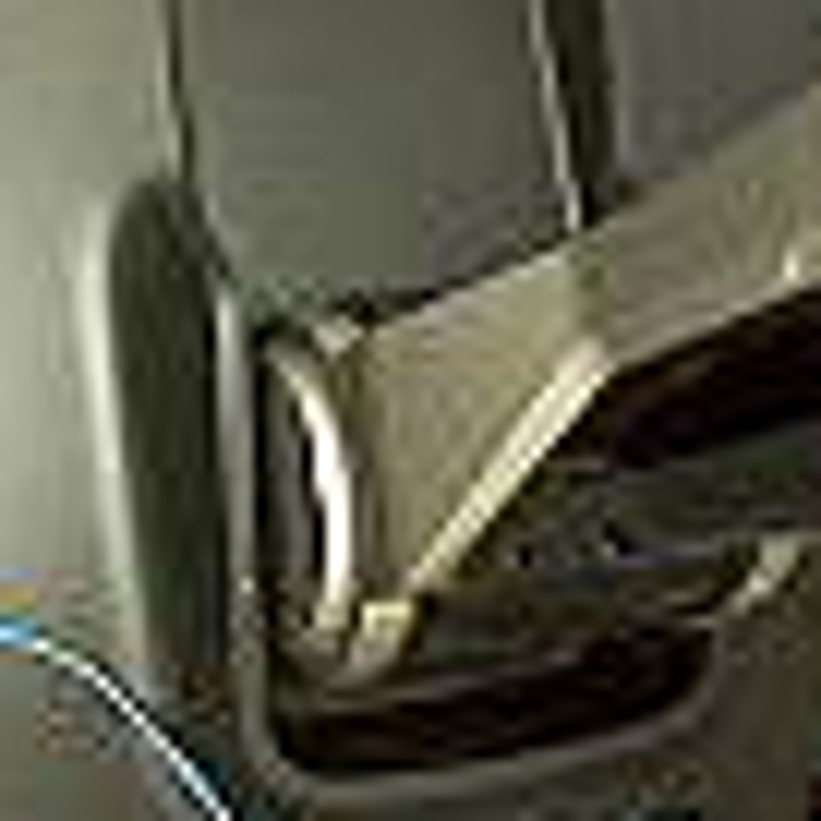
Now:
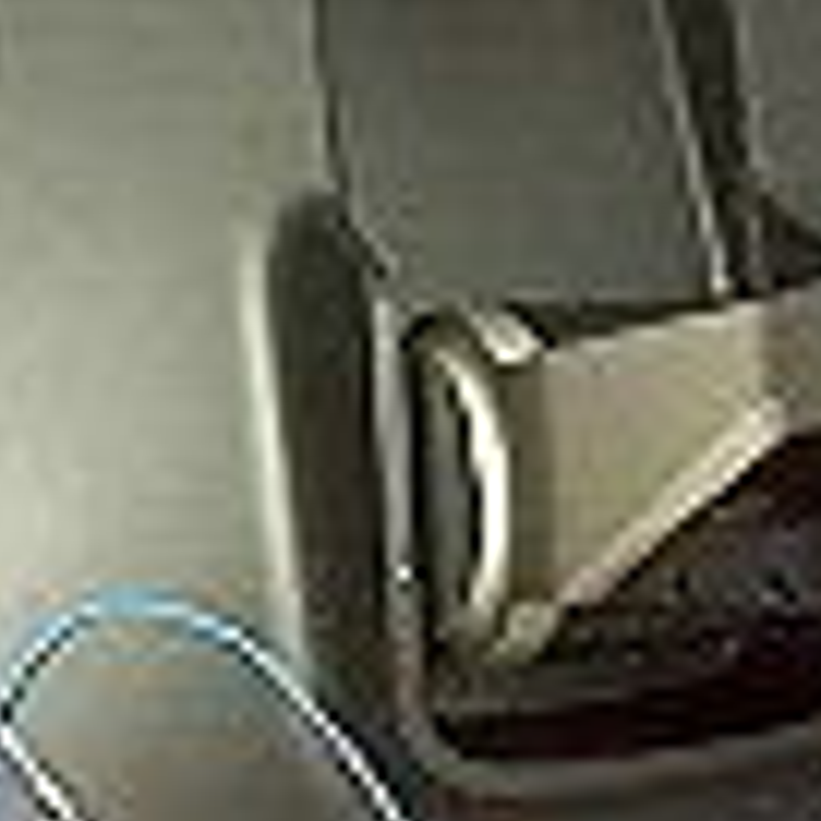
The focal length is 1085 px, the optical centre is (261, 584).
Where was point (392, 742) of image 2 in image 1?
[235, 764]
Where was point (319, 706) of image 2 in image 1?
[162, 731]
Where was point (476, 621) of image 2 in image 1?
[319, 650]
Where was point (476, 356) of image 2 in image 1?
[319, 365]
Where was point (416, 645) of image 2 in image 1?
[260, 656]
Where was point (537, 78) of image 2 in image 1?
[400, 48]
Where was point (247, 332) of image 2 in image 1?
[85, 327]
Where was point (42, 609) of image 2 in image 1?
out of view
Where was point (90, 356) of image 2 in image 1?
out of view
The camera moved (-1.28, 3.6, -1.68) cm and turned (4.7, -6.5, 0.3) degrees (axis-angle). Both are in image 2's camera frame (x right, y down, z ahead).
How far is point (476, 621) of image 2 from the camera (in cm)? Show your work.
In image 1: (319, 650)
Lens distortion: small
With the camera's turn undone = (319, 650) rotated by (-4.7, 6.5, -0.3) degrees = (445, 741)
Parallax in y = 741 − 621 = 120 px
Pixels from centre = 741 − 584 = 157 px
Depth = (focal length × move down − pixels from centre × move ahead) / parallax = (1085 × 3.6 − 157 × (-1.68)) / 120 = (3906 − (-263.76)) / 120 = 4169.76 / 120 = 34.7 cm
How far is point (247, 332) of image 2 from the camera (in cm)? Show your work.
In image 1: (85, 327)
Lens distortion: small
With the camera's turn undone = (85, 327) rotated by (-4.7, 6.5, -0.3) degrees = (210, 423)
Parallax in y = 423 − 332 = 91 px
Pixels from centre = 423 − 584 = -161 px
Depth = (focal length × move down − pixels from centre × move ahead) / parallax = (1085 × 3.6 − (-161) × (-1.68)) / 91 = (3906 − 270.48) / 91 = 3635.52 / 91 = 40.0 cm
